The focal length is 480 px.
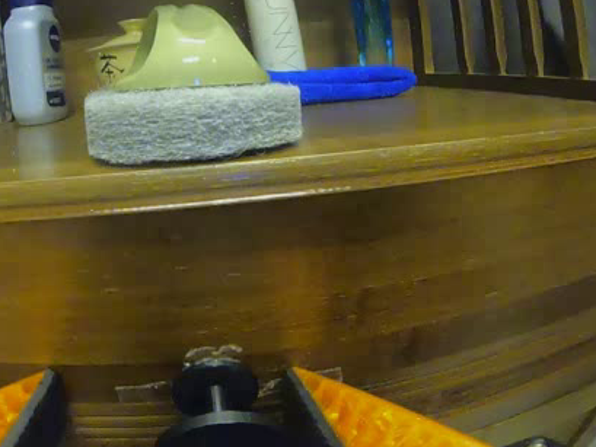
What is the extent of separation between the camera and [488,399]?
7.44 inches

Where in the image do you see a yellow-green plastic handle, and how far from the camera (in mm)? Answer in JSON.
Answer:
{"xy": [197, 56], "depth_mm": 135}

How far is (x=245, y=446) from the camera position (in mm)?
118

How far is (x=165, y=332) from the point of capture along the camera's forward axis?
138mm

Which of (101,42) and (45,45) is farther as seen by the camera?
(101,42)

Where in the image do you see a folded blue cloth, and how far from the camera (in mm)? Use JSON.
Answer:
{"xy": [346, 83], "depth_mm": 317}

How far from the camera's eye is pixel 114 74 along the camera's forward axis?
0.315 m

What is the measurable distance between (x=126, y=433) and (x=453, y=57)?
455 mm

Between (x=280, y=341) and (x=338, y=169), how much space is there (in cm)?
6.3

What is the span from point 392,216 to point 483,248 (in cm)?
4.1

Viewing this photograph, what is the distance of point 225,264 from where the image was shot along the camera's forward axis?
13.5 cm

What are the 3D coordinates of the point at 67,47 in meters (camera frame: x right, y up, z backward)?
(-0.218, 0.198, -0.395)

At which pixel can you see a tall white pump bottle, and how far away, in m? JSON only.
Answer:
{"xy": [270, 0], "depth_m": 0.358}

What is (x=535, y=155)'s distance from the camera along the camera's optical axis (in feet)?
0.511

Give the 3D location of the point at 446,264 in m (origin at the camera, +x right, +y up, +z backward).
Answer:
(0.051, -0.016, -0.155)

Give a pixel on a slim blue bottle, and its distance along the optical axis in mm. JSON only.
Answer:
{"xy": [370, 9], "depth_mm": 374}

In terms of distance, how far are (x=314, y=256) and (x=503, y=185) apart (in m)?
0.071

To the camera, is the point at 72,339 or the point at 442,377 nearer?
the point at 72,339

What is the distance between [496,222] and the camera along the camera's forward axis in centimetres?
15.6

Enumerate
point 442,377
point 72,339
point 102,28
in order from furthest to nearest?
point 102,28 > point 442,377 > point 72,339

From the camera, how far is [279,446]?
12.1 cm
